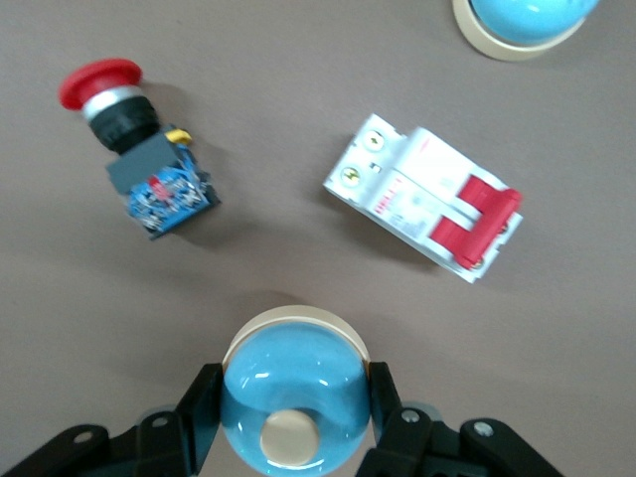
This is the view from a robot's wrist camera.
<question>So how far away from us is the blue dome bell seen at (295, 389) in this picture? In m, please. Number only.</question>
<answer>0.129</answer>
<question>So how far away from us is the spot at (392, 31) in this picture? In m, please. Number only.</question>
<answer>0.193</answer>
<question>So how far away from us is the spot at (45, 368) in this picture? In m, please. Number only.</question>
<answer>0.210</answer>
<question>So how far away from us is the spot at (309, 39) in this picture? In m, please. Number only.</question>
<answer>0.193</answer>
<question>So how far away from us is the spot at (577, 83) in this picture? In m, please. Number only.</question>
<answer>0.196</answer>
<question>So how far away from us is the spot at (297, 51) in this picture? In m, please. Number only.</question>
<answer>0.193</answer>
